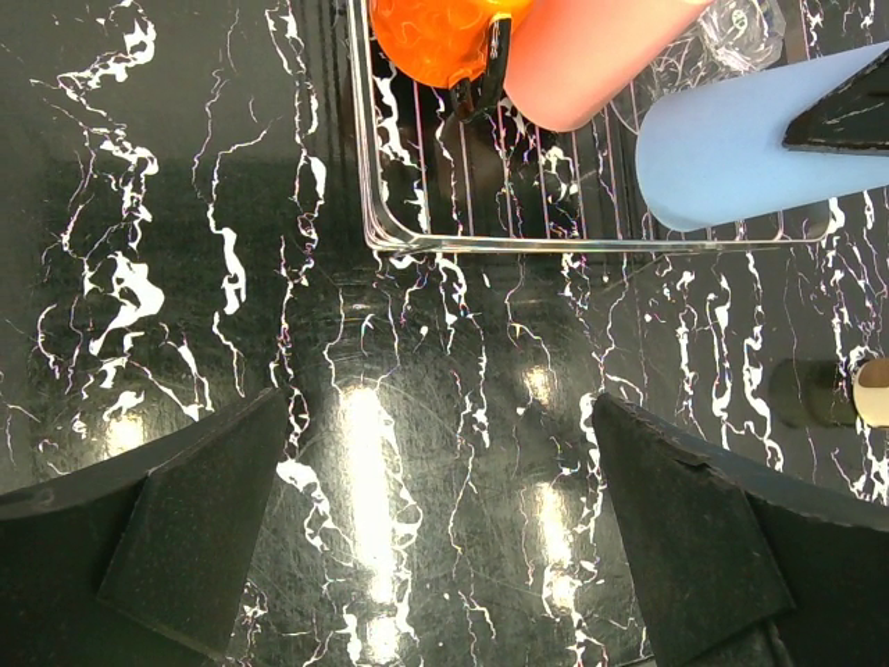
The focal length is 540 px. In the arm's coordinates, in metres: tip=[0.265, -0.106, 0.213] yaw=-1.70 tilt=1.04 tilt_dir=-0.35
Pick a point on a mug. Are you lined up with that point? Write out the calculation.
Mug: pixel (431, 35)
Going straight down, the gripper lands at: (327, 408)
Gap right in the image: about 0.039 m
Gap up in the image: about 0.214 m
Image right, in the arm's axes = (cos(yaw), sin(yaw)) = (cos(-1.70), sin(-1.70)) = (-0.129, -0.992)
Image up, in the arm's axes = (-sin(yaw), cos(yaw)) = (0.992, -0.129)
Move = gap right * image right + gap up * image up = 0.039 * (-0.129, -0.992) + 0.214 * (0.992, -0.129) = (0.207, -0.066) m
Target = tip + move = (0.265, -0.106) + (0.207, -0.066) = (0.472, -0.172) m
Length of the move = sqrt(0.207^2 + (-0.066)^2) = 0.217 m
Lined up (within 0.02 m)? 0.217 >= 0.02, so no
